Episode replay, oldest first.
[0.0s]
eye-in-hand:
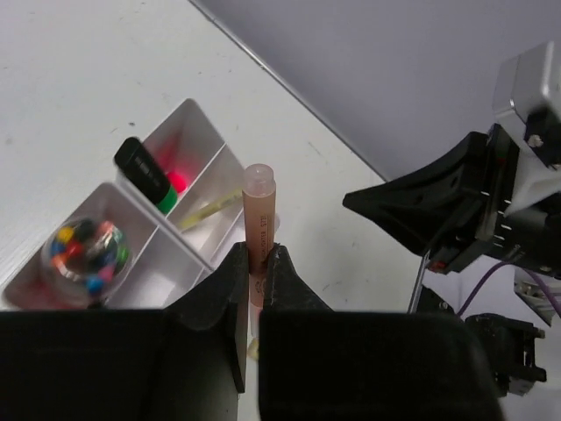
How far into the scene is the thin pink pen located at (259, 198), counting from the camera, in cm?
12.1 cm
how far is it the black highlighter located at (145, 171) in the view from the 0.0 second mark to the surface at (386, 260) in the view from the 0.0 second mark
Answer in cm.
39.7 cm
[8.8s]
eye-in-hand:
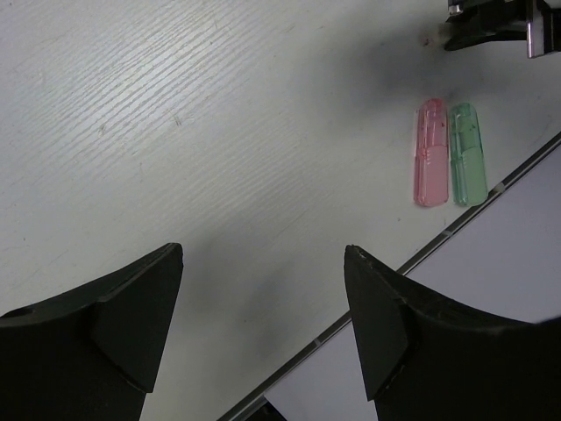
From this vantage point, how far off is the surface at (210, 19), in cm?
23.0 cm
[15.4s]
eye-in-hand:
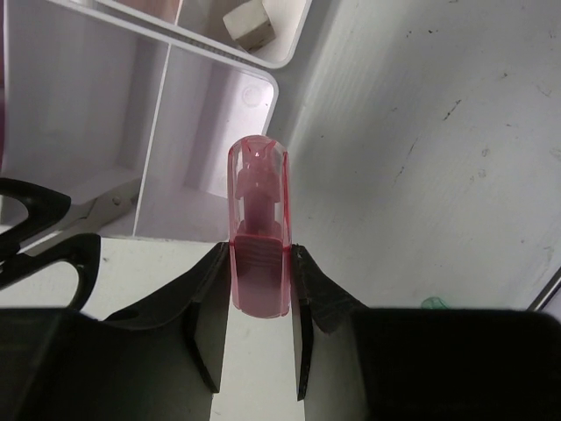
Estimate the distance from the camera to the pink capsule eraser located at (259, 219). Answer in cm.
12.6 cm
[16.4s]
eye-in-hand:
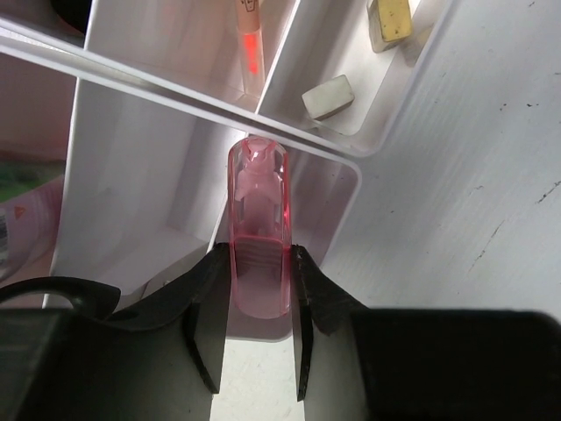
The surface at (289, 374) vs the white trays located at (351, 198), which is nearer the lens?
the white trays located at (351, 198)
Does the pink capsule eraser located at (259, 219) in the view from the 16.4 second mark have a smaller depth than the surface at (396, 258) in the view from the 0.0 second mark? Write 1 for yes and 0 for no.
1
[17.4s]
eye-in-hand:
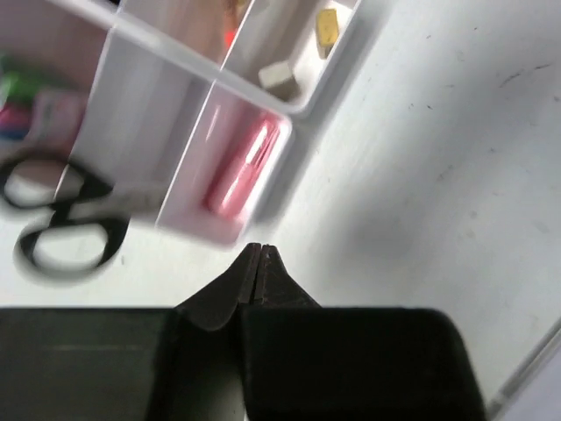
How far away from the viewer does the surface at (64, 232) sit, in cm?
16.3 cm
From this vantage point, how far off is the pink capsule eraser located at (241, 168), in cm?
27.1 cm
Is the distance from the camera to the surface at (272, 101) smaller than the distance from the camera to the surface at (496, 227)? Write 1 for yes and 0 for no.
1
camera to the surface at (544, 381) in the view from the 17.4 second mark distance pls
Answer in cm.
28.0 cm
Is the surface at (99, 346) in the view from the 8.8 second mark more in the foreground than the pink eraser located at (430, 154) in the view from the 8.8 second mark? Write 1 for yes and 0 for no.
1
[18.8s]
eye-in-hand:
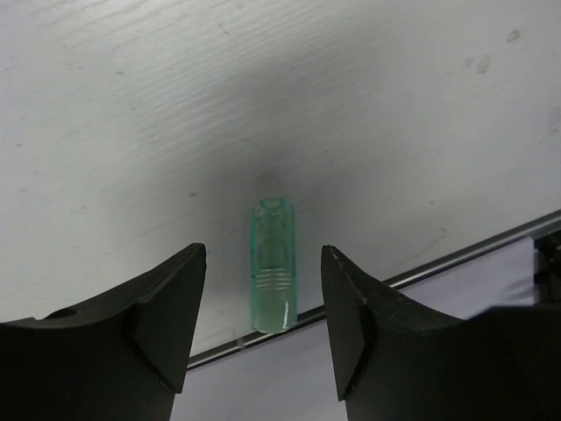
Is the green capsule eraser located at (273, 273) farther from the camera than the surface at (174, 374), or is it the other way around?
the green capsule eraser located at (273, 273)
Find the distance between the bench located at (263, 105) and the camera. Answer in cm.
14.8 cm
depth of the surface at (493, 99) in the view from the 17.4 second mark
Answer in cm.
25.3 cm
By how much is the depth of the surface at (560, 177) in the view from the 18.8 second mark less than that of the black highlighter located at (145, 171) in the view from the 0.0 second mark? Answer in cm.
6.6 cm
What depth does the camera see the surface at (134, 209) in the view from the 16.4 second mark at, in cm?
17.2 cm
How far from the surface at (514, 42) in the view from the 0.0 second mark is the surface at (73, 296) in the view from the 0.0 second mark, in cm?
53.5 cm
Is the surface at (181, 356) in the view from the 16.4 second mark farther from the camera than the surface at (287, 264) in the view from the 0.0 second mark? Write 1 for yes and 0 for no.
0
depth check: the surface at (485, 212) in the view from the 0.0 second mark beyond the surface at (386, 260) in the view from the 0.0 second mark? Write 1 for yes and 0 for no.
0
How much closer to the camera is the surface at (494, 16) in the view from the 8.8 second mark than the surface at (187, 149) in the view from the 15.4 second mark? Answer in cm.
6.4 cm
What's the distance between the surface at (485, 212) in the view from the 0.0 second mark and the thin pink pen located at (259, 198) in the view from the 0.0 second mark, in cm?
15.4 cm
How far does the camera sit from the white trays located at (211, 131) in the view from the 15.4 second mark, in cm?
23.9 cm
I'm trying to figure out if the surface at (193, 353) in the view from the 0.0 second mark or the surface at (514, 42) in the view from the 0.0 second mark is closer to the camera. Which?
the surface at (193, 353) in the view from the 0.0 second mark
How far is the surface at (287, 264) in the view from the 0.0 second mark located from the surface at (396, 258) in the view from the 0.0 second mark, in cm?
46.5 cm
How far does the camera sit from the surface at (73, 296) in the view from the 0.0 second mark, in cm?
19.3 cm
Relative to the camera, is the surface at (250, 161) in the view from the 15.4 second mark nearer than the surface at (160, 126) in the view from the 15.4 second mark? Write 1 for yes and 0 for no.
1
